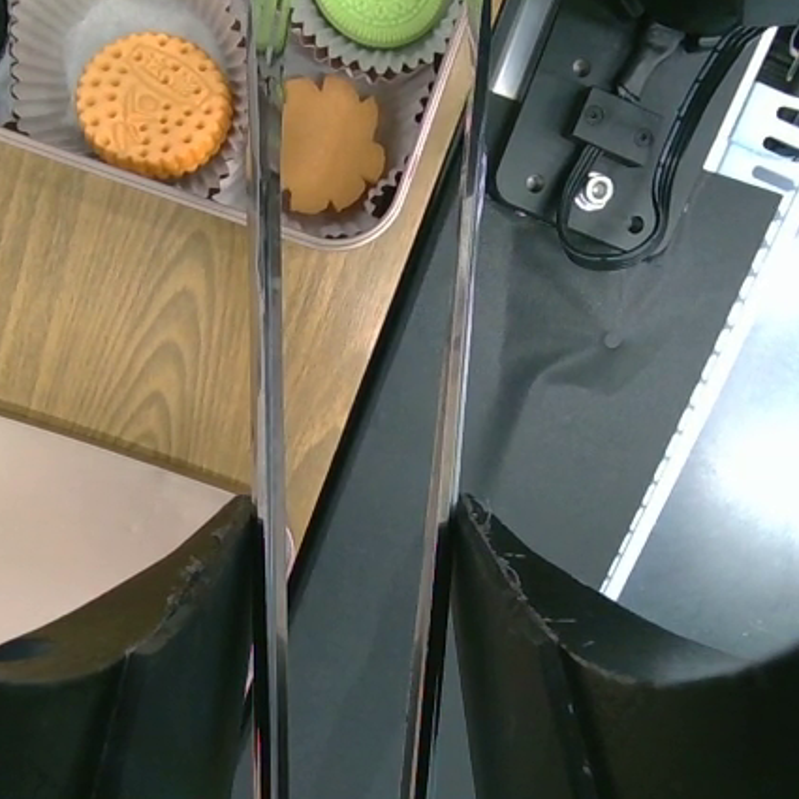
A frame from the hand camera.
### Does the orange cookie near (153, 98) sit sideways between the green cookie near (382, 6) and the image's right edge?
no

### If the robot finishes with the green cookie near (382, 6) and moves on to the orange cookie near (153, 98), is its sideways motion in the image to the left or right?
left

